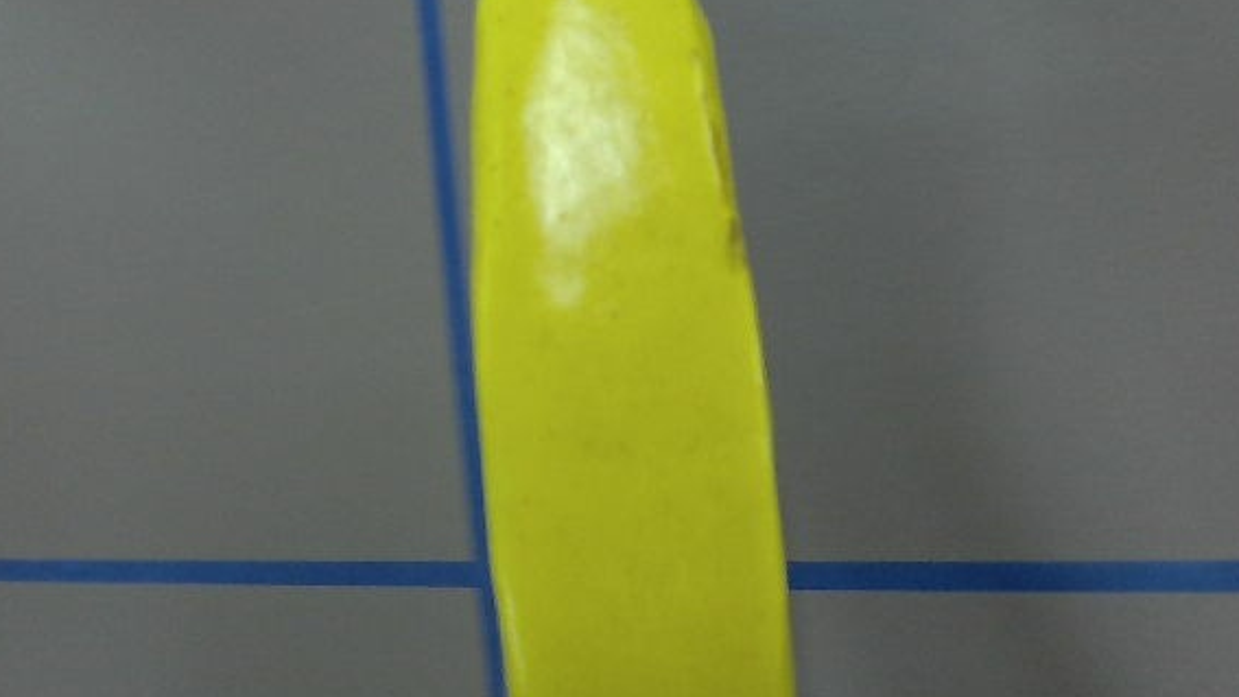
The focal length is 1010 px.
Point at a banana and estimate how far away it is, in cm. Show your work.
Position in the image: (639, 562)
Endpoints: (475, 309), (750, 285)
Apparent size = sqrt((750 - 475)^2 + (309 - 285)^2) = 276 px
Real size: about 3.8 cm
Depth = focal length * real size / apparent size = 1010 * 3.8 / 276 = 13.9 cm
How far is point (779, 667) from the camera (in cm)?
13.1
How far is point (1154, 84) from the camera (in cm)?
32.6
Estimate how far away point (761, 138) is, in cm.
36.5
